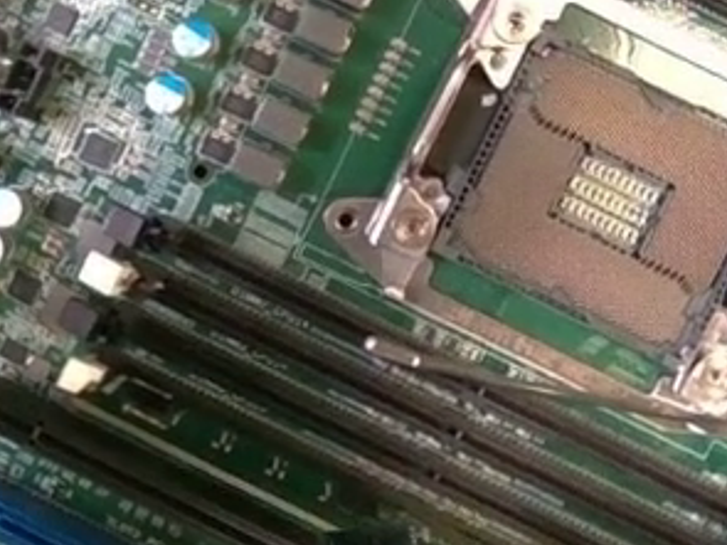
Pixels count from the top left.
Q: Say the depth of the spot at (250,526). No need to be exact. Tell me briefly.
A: I'd estimate 20 cm.
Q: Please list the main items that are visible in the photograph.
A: Motherboard, processor socket, memory slots, metal lever, capacitors
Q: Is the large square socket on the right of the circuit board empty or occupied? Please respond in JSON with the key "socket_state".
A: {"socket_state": "empty"}
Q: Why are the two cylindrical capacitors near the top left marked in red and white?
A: The two capacitors near the top left are marked in blue and white, not red and white.
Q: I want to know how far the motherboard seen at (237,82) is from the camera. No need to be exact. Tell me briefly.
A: About 20 cm.
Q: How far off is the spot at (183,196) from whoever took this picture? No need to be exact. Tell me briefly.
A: 20 cm from the camera.
